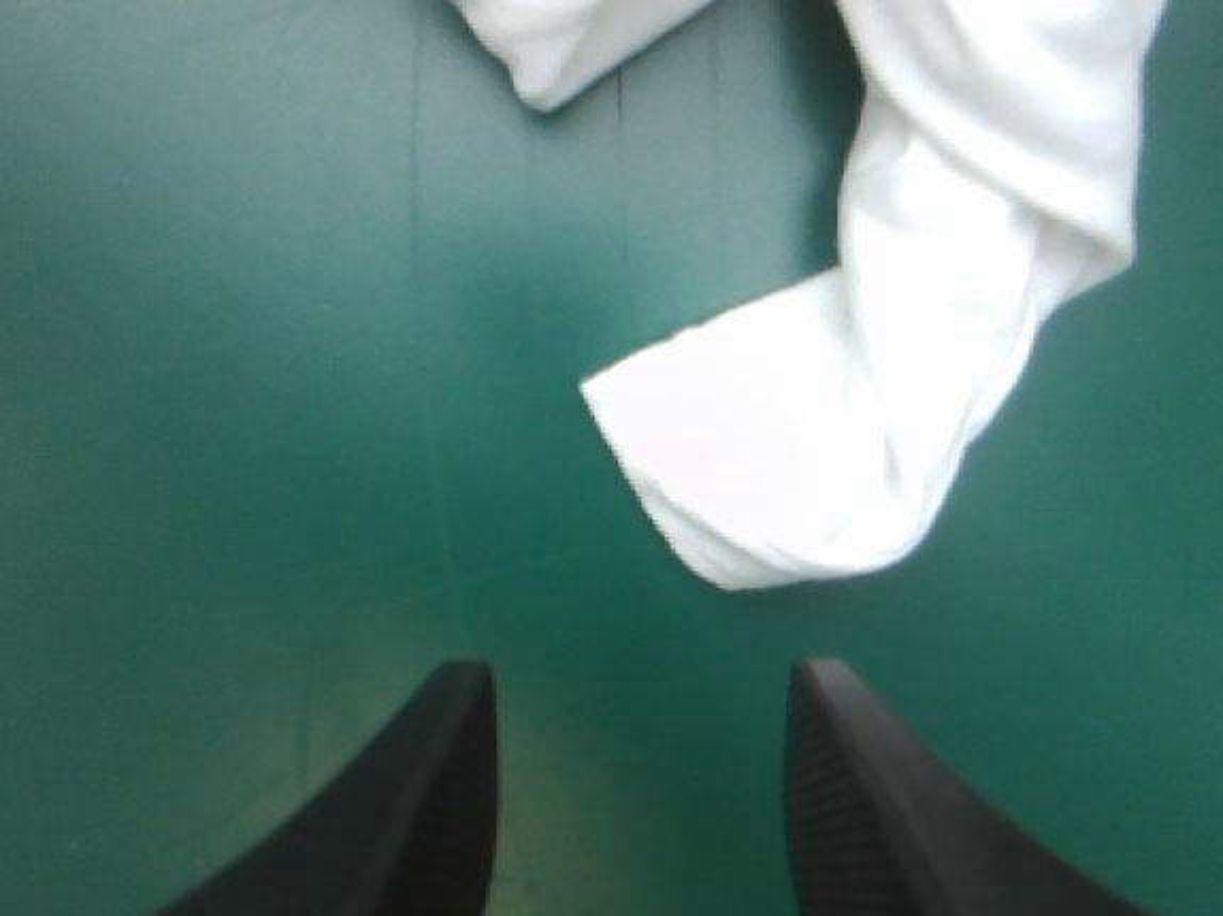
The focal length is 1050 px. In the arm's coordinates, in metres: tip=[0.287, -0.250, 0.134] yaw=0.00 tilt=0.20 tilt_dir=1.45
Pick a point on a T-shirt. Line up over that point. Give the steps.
T-shirt: at (987, 192)
Spot straight below the gripper: (639, 596)
Offset right in the picture ≈ 0.052 m
Offset up in the picture ≈ 0.062 m
Picture right, in the arm's axes = (cos(yaw), sin(yaw)) = (cos(0.00), sin(0.00)) = (1.000, 0.000)
Picture up, in the arm's axes = (-sin(yaw), cos(yaw)) = (0.000, 1.000)
Move = offset right · picture right + offset up · picture up = 0.052 · (1.000, 0.000) + 0.062 · (0.000, 1.000) = (0.052, 0.062) m
New position = tip + move = (0.287, -0.250) + (0.052, 0.062) = (0.339, -0.188) m
Length of the move = √(0.052² + 0.062²) = 0.081 m
Lined up before the move (within 0.02 m)? 0.081 ≥ 0.02, so no
